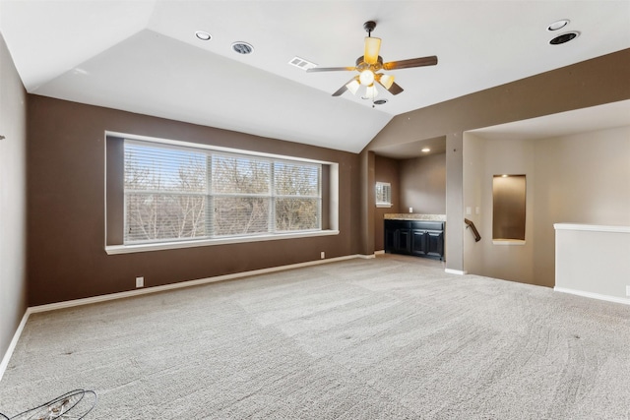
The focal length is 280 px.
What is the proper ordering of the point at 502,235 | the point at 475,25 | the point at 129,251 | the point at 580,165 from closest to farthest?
the point at 475,25, the point at 129,251, the point at 580,165, the point at 502,235

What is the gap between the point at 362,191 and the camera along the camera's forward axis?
6742 mm

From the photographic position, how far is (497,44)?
326 cm

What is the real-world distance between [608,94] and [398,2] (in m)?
3.11

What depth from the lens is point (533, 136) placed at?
5090mm

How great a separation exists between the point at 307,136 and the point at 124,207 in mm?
3386

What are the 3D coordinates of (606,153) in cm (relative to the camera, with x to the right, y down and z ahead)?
(478, -92, 455)

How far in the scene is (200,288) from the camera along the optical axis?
166 inches

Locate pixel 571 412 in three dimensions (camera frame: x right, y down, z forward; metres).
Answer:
(1.53, 1.21, 1.66)

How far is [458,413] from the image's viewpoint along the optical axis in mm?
1659

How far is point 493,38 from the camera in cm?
314

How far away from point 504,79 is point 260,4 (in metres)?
3.78

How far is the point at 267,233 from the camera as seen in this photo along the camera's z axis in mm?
5500

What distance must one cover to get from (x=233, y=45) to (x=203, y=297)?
10.5ft

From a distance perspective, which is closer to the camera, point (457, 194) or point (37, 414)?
point (37, 414)

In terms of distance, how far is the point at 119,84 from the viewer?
3.44 m

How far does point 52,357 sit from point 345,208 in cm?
530

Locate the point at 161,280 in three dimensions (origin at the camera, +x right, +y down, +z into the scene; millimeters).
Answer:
(-2267, 1050, 4121)

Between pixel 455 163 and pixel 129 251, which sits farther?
pixel 455 163

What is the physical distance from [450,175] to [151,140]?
5062 millimetres

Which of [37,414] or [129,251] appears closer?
[37,414]

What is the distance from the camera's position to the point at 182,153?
4.46 metres

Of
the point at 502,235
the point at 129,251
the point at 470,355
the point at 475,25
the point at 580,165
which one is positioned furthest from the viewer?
the point at 502,235
